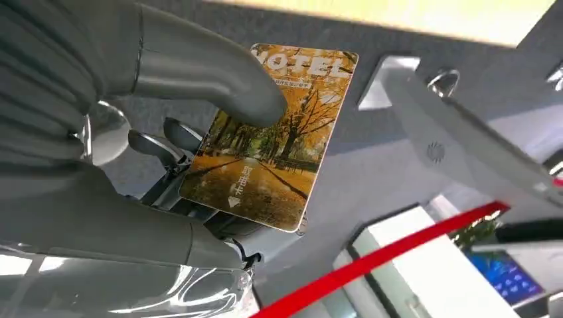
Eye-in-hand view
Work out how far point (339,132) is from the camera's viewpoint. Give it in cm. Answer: 179.3 centimetres
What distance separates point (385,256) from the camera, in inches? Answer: 34.0 inches
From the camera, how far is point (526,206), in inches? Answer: 41.2 inches
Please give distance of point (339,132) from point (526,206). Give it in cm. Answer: 98.5 centimetres
